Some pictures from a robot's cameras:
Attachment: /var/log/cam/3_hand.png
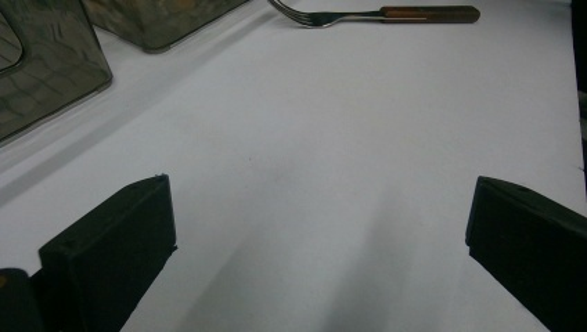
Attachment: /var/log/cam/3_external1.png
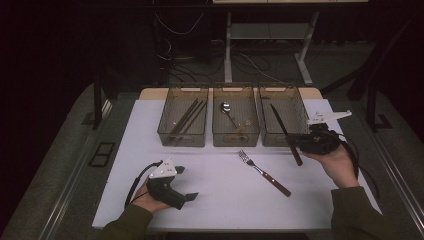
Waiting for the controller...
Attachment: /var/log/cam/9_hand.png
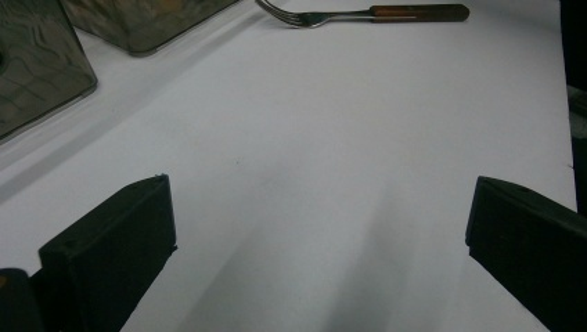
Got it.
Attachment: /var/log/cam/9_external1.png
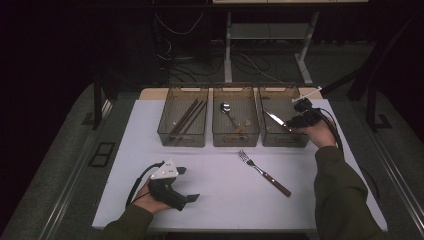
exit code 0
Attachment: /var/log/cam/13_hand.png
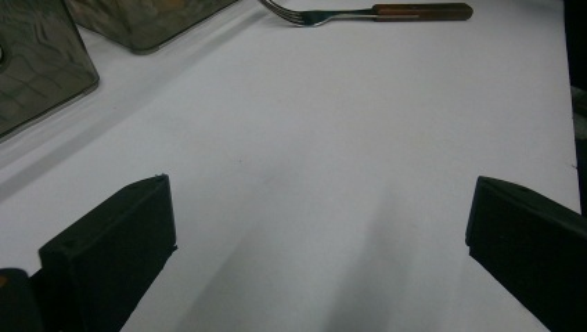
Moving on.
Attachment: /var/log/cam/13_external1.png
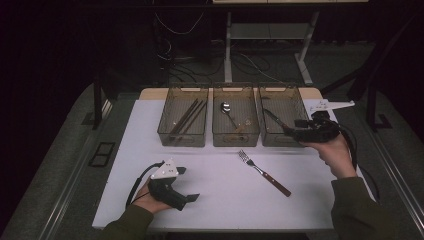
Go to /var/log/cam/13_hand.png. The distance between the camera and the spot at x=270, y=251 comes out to 12.7 centimeters.
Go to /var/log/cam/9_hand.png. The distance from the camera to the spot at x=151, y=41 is 19.4 centimeters.
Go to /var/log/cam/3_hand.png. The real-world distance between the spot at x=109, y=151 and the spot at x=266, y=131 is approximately 8.0 centimeters.
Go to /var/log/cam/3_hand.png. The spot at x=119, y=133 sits 15.7 centimeters from the camera.
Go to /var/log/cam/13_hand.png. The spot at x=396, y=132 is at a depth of 18.0 centimeters.
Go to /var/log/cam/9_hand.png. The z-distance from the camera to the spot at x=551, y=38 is 28.7 centimeters.
